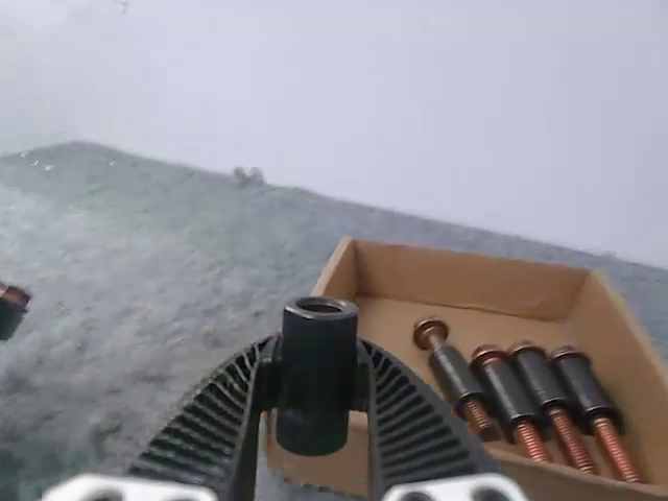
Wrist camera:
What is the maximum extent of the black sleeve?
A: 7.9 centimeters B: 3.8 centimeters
B
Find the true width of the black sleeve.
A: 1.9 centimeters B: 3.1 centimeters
A
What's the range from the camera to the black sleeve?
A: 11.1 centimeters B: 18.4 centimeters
A
